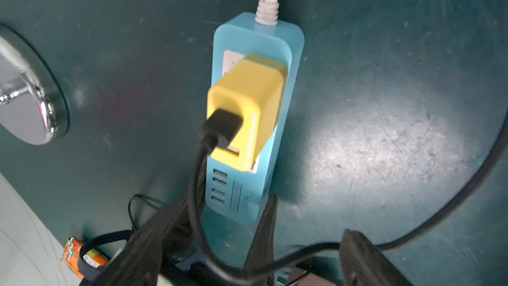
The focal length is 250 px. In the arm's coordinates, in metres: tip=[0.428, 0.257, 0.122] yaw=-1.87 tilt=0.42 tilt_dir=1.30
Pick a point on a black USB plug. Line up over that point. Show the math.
Black USB plug: at (222, 124)
Spot straight below the gripper: (302, 115)
Offset right in the image ≈ -0.023 m
Offset up in the image ≈ 0.030 m (measured parallel to the ground, though from here the point appears below the landing spot)
Image right, in the arm's axes = (cos(yaw), sin(yaw)) = (cos(-1.87), sin(-1.87)) = (-0.295, -0.956)
Image up, in the arm's axes = (-sin(yaw), cos(yaw)) = (0.956, -0.295)
Move = offset right × image right + offset up × image up = -0.023 × (-0.295, -0.956) + 0.030 × (0.956, -0.295) = (0.035, 0.013) m
New position = tip + move = (0.428, 0.257) + (0.035, 0.013) = (0.463, 0.270) m
Length of the move = √(0.035² + 0.013²) = 0.037 m
Lined up already (within 0.02 m)? 0.037 ≥ 0.02, so no
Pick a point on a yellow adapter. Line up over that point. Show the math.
Yellow adapter: at (247, 102)
Spot straight below the gripper: (302, 115)
Offset right in the image ≈ -0.014 m
Offset up in the image ≈ 0.039 m
Image right, in the arm's axes = (cos(yaw), sin(yaw)) = (cos(-1.87), sin(-1.87)) = (-0.295, -0.956)
Image up, in the arm's axes = (-sin(yaw), cos(yaw)) = (0.956, -0.295)
Move = offset right × image right + offset up × image up = -0.014 × (-0.295, -0.956) + 0.039 × (0.956, -0.295) = (0.041, 0.002) m
New position = tip + move = (0.428, 0.257) + (0.041, 0.002) = (0.469, 0.259) m
Length of the move = √(0.041² + 0.002²) = 0.041 m
Lined up already (within 0.02 m)? 0.041 ≥ 0.02, so no
